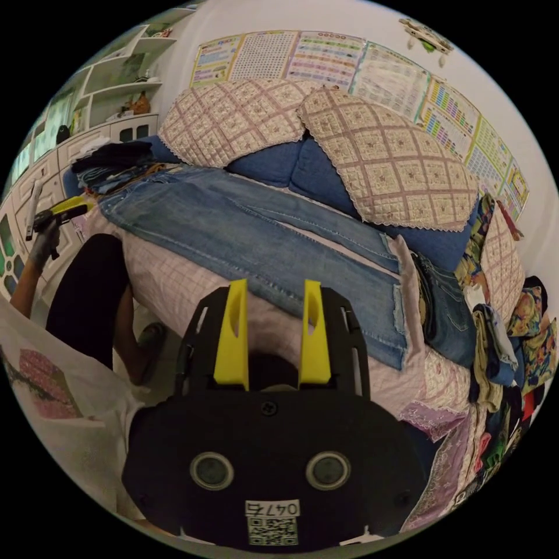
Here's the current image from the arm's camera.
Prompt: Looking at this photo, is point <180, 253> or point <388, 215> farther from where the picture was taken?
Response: Point <388, 215>, I'd say.

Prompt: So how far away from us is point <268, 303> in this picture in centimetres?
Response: Roughly 30.1 cm from the viewpoint.

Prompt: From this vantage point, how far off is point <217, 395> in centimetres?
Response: 4.7 cm or so.

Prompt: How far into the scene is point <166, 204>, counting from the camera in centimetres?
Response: Depth: 39.8 cm.

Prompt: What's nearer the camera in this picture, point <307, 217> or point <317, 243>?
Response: Point <317, 243> is nearer.

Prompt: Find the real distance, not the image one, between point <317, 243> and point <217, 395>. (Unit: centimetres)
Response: They're about 44.6 cm apart.

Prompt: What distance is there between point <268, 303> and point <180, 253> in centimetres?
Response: Looks like 22.4 cm.

